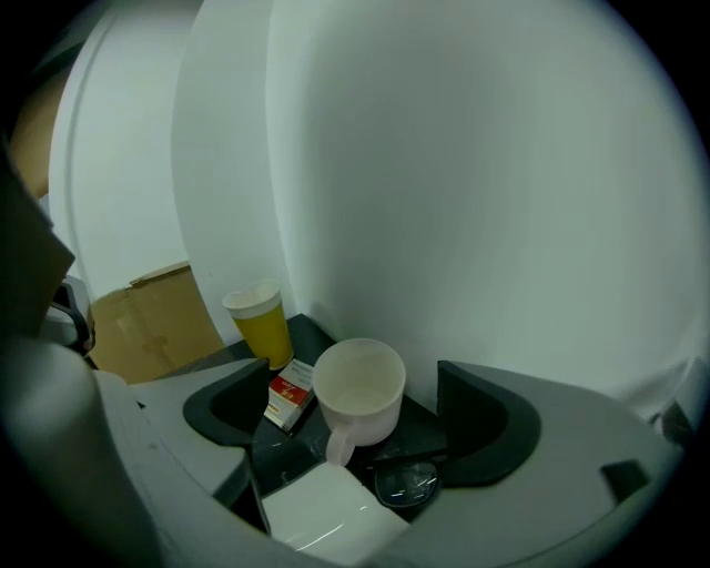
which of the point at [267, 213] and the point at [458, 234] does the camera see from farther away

The point at [267, 213].

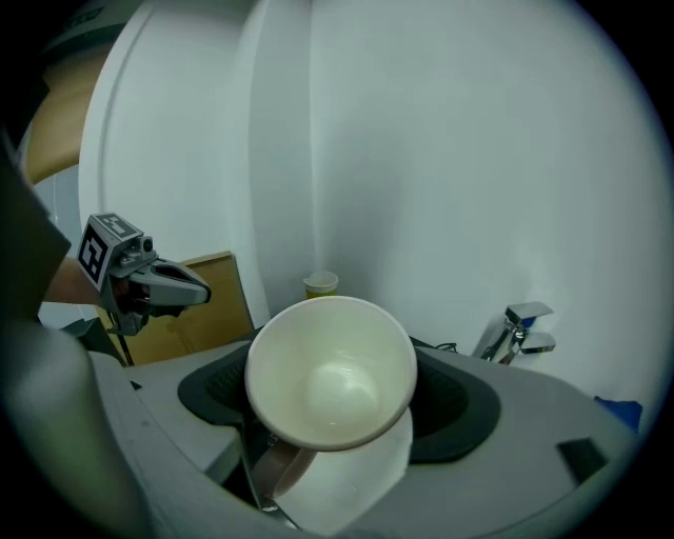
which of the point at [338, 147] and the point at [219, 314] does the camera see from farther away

The point at [219, 314].

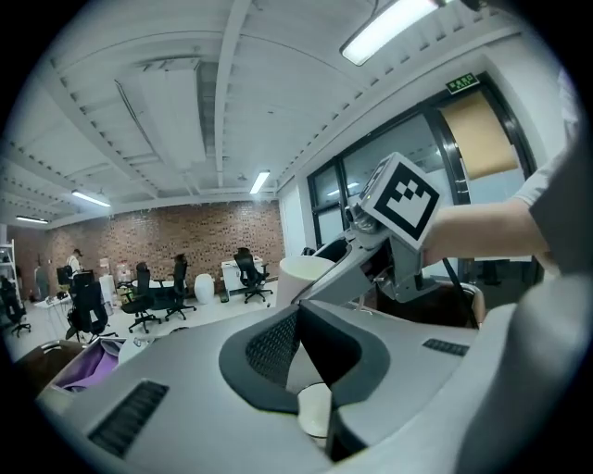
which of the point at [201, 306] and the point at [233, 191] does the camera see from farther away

The point at [233, 191].

